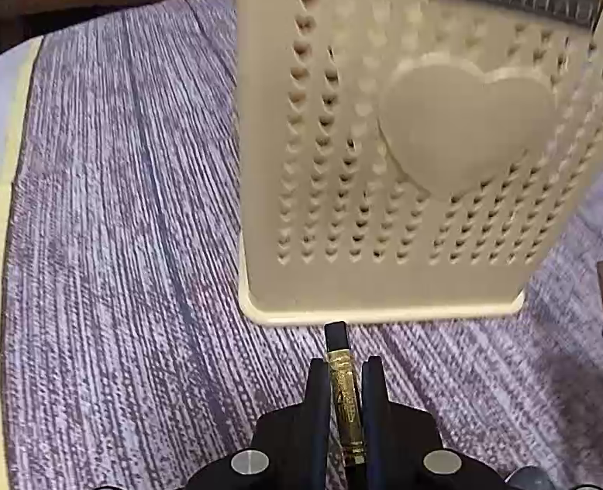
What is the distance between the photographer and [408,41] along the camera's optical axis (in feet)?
0.368

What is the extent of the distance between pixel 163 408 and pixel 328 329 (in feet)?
0.240

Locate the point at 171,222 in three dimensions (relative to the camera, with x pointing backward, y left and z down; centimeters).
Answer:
(-23.5, 6.6, -1.1)

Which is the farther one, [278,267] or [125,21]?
[125,21]

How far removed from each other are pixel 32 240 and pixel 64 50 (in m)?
0.232

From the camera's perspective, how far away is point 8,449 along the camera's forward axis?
14.2 cm

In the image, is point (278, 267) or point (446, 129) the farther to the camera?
point (278, 267)

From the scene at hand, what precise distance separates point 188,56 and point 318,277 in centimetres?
28.1

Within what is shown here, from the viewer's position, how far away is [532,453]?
0.516ft

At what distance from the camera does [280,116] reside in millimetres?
127

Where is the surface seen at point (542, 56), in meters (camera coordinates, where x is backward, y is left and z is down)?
(-0.115, -0.068, -0.054)

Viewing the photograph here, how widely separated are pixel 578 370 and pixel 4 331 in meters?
0.258

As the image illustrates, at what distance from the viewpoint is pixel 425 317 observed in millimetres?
200

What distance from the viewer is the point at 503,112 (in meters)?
0.127

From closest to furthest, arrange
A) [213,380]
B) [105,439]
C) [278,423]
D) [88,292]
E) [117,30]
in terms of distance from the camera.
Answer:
[278,423], [105,439], [213,380], [88,292], [117,30]

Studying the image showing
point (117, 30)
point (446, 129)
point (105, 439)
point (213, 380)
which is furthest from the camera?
point (117, 30)

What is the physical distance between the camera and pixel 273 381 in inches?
6.95

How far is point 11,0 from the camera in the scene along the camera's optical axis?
577 mm

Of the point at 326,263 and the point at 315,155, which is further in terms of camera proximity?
the point at 326,263

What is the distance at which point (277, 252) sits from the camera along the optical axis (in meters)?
0.169

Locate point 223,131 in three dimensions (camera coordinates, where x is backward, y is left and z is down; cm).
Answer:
(-29.5, 5.0, -7.2)

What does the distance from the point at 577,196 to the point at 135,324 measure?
18.4 centimetres

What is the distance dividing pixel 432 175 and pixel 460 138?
0.016 meters
